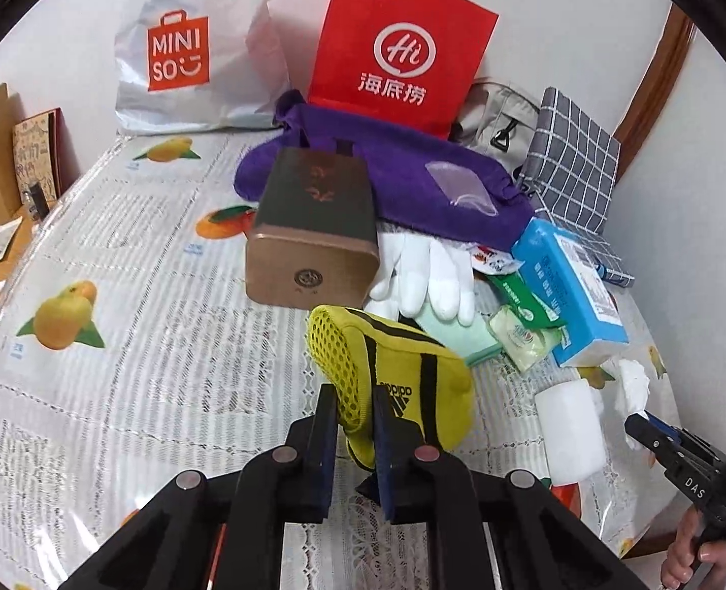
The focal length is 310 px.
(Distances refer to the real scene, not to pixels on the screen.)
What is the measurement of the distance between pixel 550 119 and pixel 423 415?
1.568 feet

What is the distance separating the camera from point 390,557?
0.418ft

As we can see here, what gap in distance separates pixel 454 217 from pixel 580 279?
145 millimetres

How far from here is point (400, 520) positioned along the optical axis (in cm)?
6.0

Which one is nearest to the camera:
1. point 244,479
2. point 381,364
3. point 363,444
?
point 244,479

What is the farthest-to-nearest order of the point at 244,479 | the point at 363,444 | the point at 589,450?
the point at 589,450 > the point at 363,444 > the point at 244,479

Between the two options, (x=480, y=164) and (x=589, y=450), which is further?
(x=480, y=164)

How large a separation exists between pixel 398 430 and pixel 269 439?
0.329 ft

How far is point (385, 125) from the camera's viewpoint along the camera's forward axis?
41.4 centimetres

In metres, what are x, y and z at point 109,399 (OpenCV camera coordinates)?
(-0.151, 0.060, 0.133)

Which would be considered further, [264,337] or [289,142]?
[289,142]

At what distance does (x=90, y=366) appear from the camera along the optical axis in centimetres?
13.9

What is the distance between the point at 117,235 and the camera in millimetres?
208

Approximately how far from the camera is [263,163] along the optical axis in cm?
25.7

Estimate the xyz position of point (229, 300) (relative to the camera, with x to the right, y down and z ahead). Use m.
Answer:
(-0.093, 0.003, 0.204)

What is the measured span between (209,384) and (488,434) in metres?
0.189

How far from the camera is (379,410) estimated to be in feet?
0.330

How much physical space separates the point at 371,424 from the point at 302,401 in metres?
0.077

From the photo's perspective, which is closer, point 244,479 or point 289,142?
point 244,479

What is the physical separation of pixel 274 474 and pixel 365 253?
0.137 meters

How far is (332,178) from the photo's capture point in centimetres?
21.7

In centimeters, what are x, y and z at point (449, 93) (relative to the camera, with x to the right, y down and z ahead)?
(12.9, -30.2, 38.2)

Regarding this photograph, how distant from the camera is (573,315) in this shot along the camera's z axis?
241 mm
